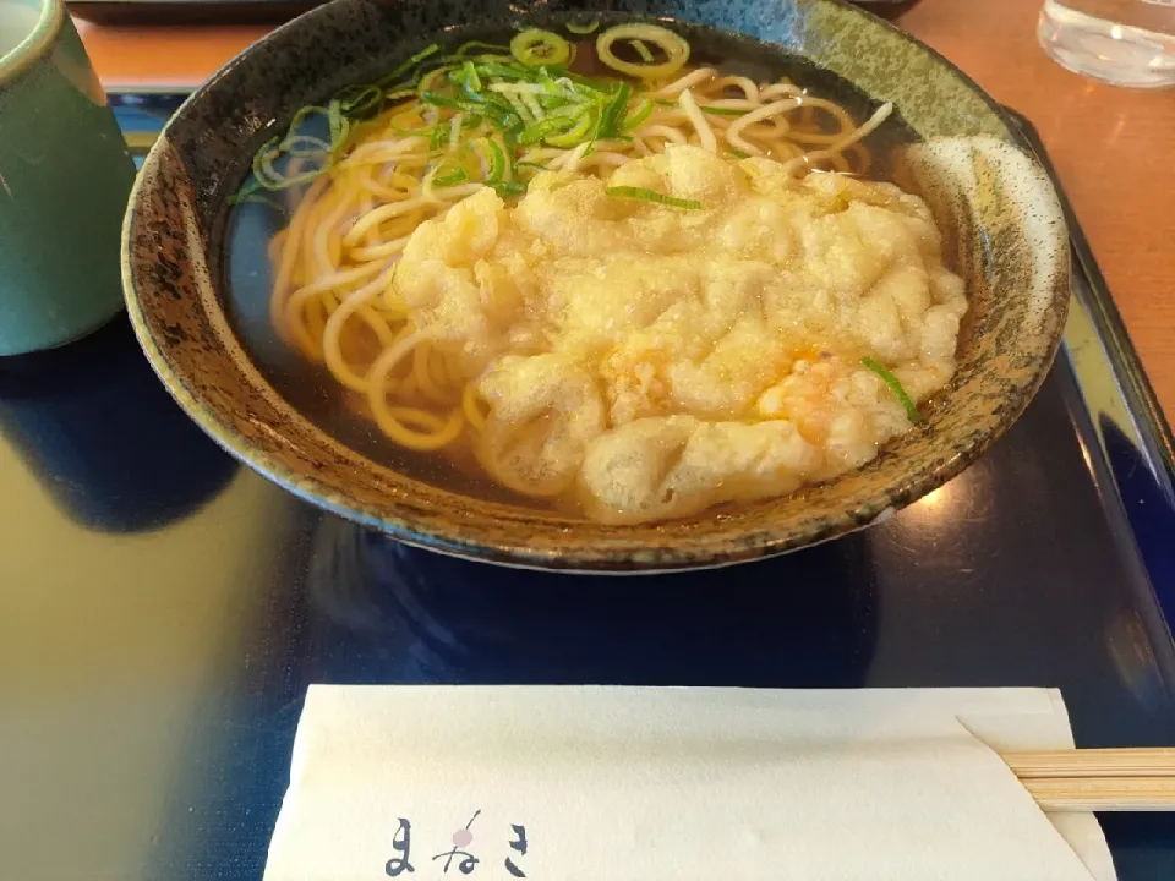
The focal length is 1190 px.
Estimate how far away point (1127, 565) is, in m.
0.230
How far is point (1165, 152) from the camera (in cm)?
33.6
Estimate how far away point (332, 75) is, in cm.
27.9
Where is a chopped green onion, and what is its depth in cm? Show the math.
Pixel: (652, 197)
Endpoints: (605, 190), (700, 206)
Size in the image = sqrt((700 - 605)**2 + (206 - 190)**2) = 96 px
Physical size ~ 2.0 cm
Depth = focal length * physical size / size in the image = 1190 * 2.0 / 96 = 24.8 cm
